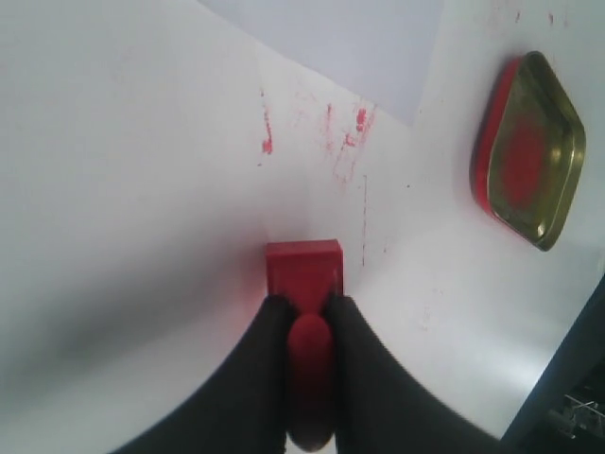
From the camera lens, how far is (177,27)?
0.359ft

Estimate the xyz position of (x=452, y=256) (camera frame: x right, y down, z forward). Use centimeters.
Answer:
(7.3, 2.5, 22.6)

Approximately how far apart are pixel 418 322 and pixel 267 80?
13.6 centimetres

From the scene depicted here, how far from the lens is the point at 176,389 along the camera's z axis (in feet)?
0.41

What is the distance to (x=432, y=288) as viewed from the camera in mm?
217

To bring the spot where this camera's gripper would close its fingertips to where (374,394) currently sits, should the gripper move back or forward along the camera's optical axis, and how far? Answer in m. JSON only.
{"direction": "back", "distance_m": 0.046}

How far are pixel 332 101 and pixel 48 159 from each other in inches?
3.35

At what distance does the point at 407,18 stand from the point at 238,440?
15.3 cm

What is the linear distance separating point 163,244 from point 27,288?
0.03 meters

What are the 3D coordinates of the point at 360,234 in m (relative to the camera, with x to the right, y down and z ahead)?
(0.022, 0.010, 0.172)

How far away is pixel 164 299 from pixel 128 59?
0.06 m

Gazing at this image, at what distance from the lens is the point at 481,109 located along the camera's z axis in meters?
0.22

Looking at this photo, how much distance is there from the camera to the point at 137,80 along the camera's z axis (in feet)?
0.34

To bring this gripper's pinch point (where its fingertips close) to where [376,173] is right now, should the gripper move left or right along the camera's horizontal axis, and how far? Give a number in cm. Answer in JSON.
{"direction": "right", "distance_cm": 2.6}

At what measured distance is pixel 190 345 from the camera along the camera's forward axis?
12.7 centimetres

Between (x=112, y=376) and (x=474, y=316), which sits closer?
(x=112, y=376)

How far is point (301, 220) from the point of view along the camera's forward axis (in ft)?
0.49

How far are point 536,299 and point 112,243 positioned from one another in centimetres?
30.6

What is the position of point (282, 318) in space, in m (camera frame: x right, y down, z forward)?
(-0.004, 0.025, 0.102)

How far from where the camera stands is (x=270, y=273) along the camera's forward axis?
117 millimetres

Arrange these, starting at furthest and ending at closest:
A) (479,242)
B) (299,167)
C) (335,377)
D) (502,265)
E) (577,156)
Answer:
(577,156)
(502,265)
(479,242)
(299,167)
(335,377)

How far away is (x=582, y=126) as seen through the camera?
0.974ft

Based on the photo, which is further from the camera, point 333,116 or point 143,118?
point 333,116

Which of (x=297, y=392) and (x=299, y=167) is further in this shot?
(x=299, y=167)

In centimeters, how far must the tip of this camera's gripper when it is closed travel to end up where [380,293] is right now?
7.5

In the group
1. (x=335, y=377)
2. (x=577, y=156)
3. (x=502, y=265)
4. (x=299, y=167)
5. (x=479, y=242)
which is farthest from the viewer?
(x=577, y=156)

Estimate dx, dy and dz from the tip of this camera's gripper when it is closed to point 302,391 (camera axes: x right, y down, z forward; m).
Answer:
(-0.001, 0.008, -0.019)
